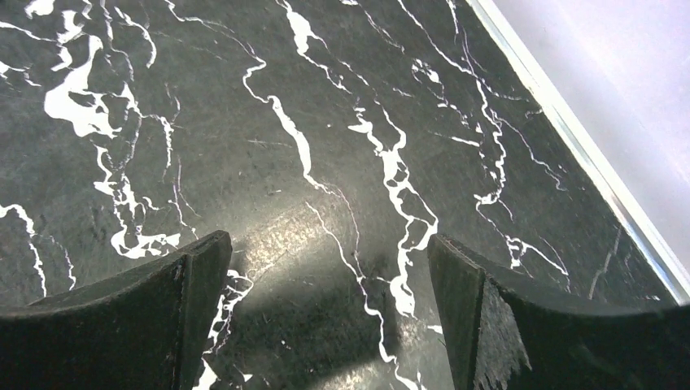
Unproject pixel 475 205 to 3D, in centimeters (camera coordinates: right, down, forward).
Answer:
(7.5, 0.4, 20.2)

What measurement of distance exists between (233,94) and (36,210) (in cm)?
11.0

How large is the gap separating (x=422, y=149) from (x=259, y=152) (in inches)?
3.63

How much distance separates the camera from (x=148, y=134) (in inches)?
7.15

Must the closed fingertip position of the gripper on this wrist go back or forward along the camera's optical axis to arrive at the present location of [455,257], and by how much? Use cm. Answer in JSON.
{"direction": "back", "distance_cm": 3.5}

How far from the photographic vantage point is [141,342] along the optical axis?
0.083 meters

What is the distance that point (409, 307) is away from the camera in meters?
0.184

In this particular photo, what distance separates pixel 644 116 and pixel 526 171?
3.14 inches

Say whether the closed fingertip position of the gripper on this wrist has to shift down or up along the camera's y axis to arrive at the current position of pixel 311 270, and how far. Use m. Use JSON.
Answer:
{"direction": "down", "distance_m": 0.019}

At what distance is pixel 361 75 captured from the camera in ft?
0.683

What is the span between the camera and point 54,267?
0.162 metres

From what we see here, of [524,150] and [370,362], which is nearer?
[370,362]

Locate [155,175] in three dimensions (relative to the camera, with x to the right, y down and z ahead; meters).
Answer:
(-0.097, -0.012, 0.178)

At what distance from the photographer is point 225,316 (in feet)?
0.556

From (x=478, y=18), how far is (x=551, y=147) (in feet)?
0.319

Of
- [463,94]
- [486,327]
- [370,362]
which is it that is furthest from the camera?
[463,94]

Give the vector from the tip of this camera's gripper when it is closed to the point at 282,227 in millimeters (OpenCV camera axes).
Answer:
(-25, -3, 33)

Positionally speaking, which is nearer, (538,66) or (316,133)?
(316,133)

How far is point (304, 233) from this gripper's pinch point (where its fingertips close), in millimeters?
37

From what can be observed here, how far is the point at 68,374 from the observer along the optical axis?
0.062m

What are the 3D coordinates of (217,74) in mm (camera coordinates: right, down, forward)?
(-71, -69, 194)

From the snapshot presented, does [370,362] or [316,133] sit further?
[316,133]

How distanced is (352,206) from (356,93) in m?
0.068

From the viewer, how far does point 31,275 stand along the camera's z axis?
160 mm

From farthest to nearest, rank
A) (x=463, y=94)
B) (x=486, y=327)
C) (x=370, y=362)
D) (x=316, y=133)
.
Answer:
(x=463, y=94), (x=316, y=133), (x=370, y=362), (x=486, y=327)

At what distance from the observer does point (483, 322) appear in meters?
0.092
